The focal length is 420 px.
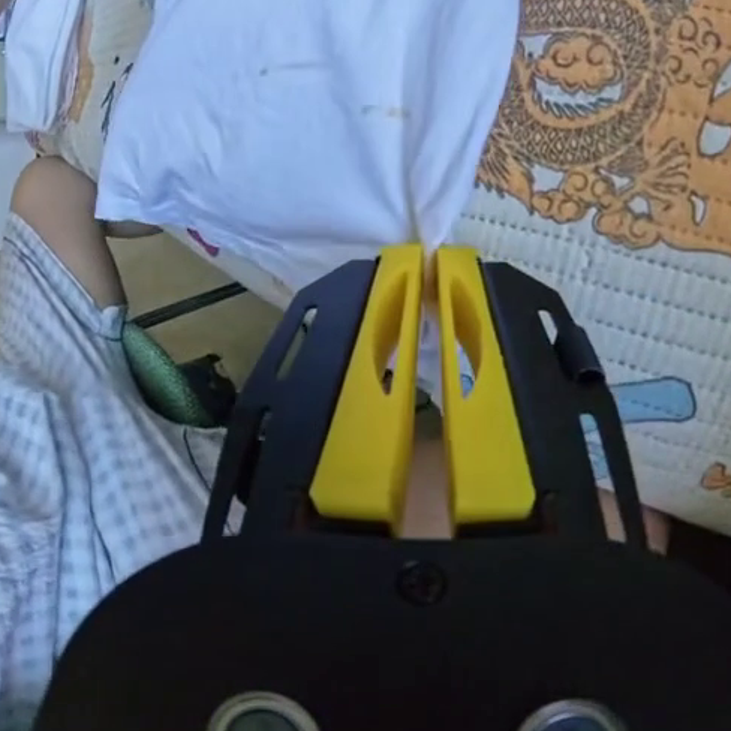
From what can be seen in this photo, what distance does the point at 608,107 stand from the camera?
0.090 meters

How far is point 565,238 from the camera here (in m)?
0.113

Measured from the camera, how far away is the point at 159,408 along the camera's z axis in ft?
1.291

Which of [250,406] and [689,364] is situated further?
[689,364]

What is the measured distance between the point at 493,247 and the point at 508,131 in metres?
0.039

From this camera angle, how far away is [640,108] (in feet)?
0.277

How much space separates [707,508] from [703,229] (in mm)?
105

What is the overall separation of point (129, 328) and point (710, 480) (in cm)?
49.0

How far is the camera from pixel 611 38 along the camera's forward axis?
0.260 ft

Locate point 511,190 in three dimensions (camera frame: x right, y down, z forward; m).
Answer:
(0.046, -0.054, 0.119)

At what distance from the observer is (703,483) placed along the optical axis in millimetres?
116

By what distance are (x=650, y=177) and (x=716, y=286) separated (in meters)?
0.038

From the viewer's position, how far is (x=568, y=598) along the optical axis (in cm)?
4.8

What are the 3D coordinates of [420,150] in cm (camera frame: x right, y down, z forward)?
(1.7, -6.9, 12.3)

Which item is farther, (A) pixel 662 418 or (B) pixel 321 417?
(A) pixel 662 418

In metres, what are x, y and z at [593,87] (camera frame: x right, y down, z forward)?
(0.065, -0.078, 0.090)

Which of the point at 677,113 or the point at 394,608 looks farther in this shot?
the point at 677,113

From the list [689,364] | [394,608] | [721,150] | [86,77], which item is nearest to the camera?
[394,608]

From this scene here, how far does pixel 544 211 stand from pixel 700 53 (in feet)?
0.223

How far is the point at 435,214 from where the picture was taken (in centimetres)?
13.0

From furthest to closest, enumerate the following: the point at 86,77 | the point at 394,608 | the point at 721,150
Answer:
the point at 86,77
the point at 721,150
the point at 394,608

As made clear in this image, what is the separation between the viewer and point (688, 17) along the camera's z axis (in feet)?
0.207

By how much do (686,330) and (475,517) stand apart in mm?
91
